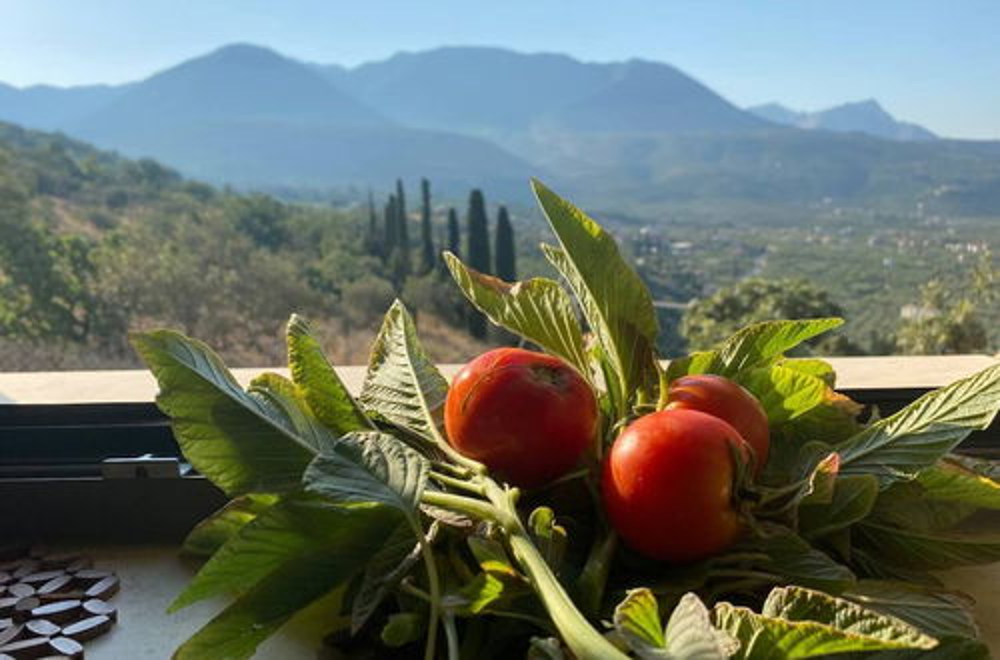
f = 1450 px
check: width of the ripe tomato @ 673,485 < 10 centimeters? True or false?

true

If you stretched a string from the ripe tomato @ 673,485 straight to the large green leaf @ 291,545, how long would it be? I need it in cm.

17.3

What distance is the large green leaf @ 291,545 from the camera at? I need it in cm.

65.0

